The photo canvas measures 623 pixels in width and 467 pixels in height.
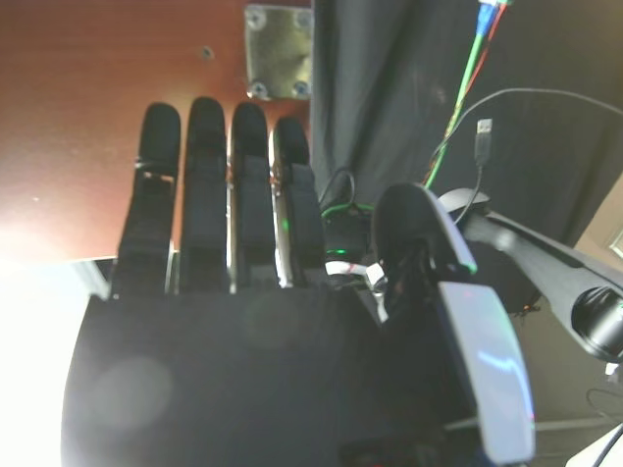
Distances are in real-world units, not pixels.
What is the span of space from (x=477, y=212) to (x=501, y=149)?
16.29 inches

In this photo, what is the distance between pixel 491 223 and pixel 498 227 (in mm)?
13

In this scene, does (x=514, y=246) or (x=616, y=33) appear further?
(x=616, y=33)

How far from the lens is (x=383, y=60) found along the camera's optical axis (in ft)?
2.08

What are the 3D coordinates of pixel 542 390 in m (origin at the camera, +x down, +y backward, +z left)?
(0.922, -1.712, -1.356)

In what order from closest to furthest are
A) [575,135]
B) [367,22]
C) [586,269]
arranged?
1. [586,269]
2. [367,22]
3. [575,135]

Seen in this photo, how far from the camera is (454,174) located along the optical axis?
2.688 feet

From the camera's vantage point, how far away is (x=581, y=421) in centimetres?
156.1

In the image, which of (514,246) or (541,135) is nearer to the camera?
(514,246)

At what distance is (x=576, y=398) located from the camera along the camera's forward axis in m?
1.58

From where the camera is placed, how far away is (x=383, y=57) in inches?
24.83

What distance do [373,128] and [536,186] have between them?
1.798 ft

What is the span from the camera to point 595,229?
101.5 centimetres

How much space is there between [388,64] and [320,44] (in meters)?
0.15

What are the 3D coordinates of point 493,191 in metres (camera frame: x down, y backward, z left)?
(-0.118, -0.876, -0.515)

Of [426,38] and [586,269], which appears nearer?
[586,269]

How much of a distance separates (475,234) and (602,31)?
24.09 inches

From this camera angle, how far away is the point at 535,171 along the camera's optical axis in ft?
2.81

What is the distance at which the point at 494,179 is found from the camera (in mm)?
850

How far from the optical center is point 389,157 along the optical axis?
0.78 metres

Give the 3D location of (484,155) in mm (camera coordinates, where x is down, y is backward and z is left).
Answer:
(-82, -326, -181)

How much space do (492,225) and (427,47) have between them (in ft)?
1.28

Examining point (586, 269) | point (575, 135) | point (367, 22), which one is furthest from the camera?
point (575, 135)
